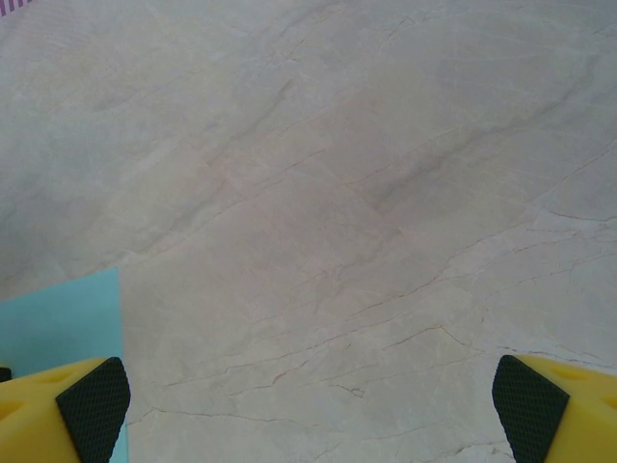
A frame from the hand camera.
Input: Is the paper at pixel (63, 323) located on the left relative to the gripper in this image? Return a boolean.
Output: true
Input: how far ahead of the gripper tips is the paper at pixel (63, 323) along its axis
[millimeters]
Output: Something like 172 mm.
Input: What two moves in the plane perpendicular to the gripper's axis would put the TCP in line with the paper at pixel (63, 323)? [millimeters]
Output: You'd move 198 mm left and 128 mm down.
